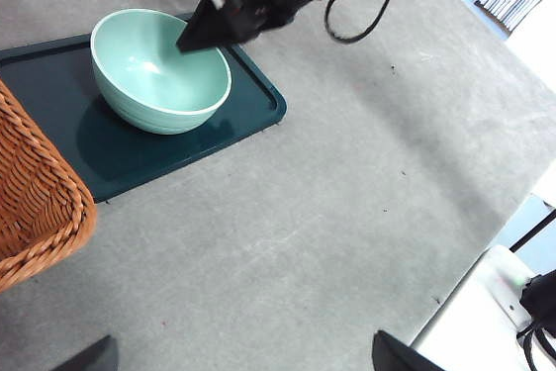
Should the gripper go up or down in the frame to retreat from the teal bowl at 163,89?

down

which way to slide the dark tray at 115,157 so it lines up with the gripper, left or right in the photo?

right

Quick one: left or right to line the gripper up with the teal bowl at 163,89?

left

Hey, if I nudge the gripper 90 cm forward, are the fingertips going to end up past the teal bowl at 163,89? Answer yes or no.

yes

